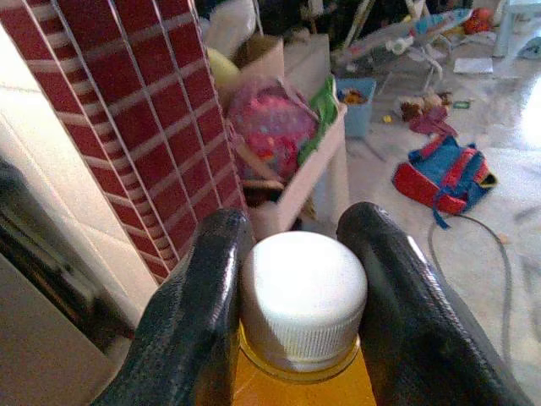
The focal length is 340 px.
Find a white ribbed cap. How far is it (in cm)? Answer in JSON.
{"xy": [303, 282], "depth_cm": 7.0}
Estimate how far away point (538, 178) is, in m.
1.094
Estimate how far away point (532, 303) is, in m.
0.817
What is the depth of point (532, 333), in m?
0.768
